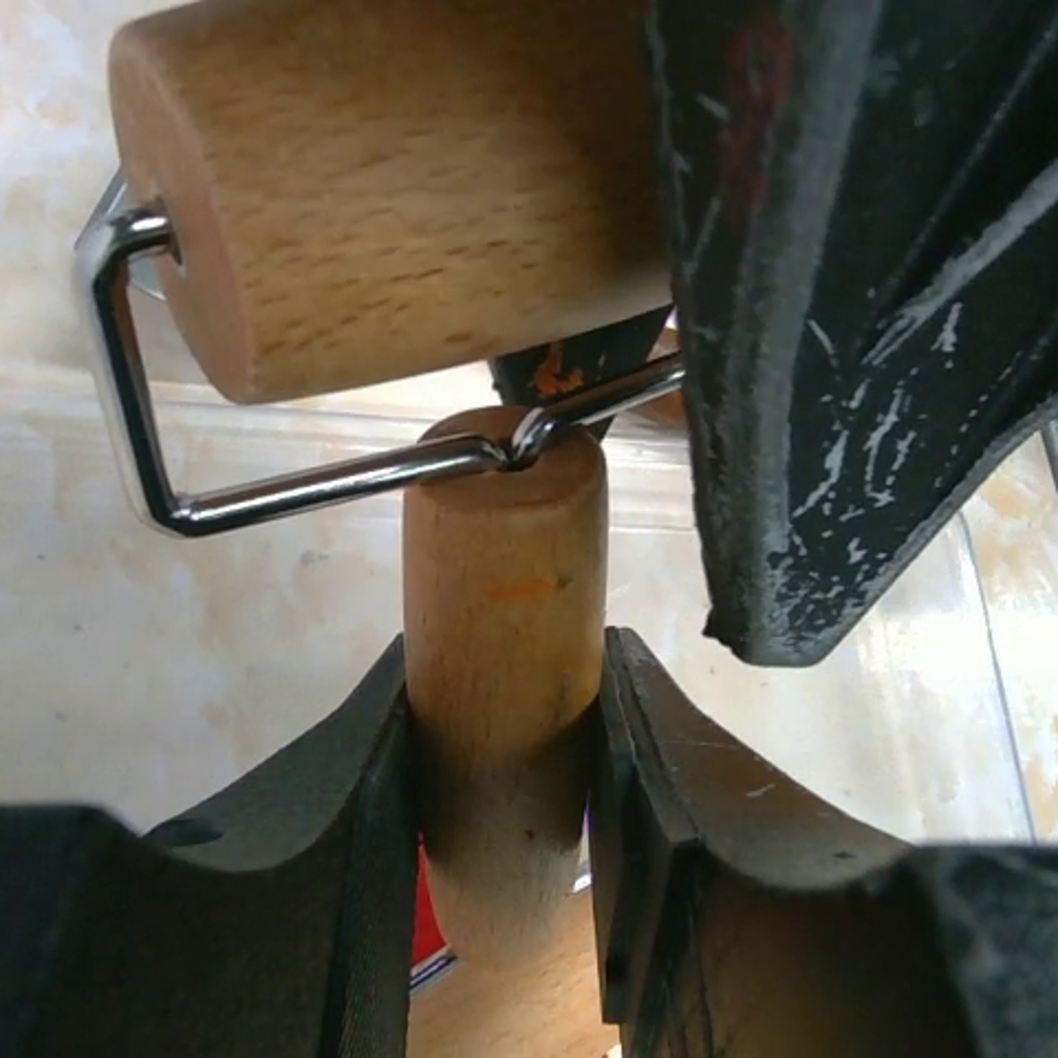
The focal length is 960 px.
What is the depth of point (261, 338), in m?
0.07
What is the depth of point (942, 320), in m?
0.07
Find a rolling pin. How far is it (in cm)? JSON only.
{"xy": [501, 530], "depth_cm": 10.0}
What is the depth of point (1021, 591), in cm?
29.9
